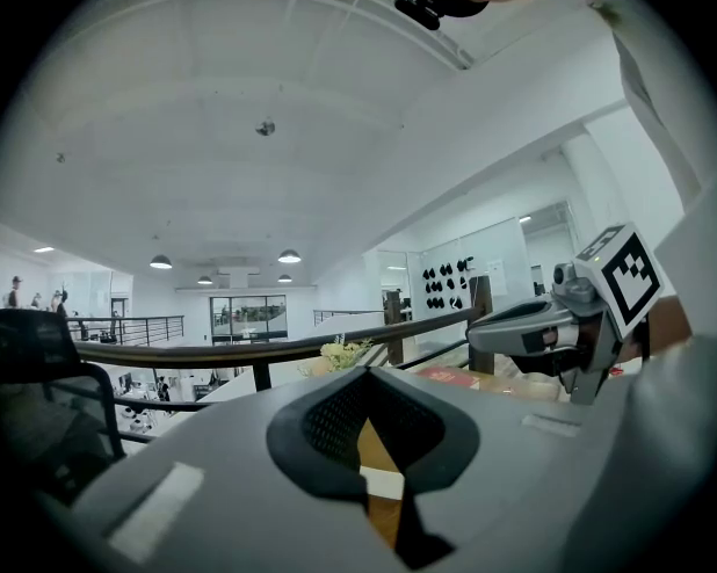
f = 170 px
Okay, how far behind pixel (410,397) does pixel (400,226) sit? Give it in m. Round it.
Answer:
My estimate is 2.2 metres.
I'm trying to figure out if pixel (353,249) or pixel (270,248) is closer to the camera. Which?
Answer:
Pixel (353,249) is closer to the camera.
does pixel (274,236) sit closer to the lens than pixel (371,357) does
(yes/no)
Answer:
no
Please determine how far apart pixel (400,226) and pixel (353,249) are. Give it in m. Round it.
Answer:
Straight line: 1.2 metres.
